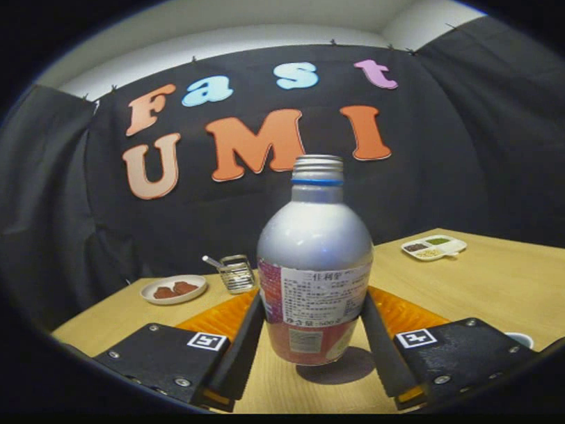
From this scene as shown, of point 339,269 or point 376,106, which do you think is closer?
point 339,269

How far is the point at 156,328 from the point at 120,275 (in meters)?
1.193

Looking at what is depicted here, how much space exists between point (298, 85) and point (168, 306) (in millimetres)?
1079

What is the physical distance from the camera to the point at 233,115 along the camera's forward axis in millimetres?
875

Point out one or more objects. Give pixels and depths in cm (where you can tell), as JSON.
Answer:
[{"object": "orange ribbed coaster", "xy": [410, 312], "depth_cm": 9.4}, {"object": "bottle", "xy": [314, 264], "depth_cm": 10.2}, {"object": "little wire basket", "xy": [236, 273]}, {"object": "white divided dish", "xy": [434, 247], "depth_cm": 56.1}, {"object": "small white plate", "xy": [174, 289], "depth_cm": 63.9}, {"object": "white cup", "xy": [520, 338]}]

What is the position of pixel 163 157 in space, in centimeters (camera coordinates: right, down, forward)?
(-52.6, -26.8, 88.1)

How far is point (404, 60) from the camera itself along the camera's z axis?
2.751 ft

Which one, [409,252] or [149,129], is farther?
[149,129]

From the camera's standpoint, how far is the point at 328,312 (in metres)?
0.107

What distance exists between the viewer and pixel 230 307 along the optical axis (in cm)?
12.1

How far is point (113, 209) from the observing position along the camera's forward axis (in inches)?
35.51

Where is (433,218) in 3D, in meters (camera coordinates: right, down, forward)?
(0.692, 0.035, 0.889)

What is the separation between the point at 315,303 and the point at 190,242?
92.1 centimetres

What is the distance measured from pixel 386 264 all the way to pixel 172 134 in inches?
39.74

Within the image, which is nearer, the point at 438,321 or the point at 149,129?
the point at 438,321

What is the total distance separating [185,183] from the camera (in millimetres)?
893

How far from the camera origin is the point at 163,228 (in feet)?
2.997

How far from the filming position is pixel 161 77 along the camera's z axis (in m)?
0.856
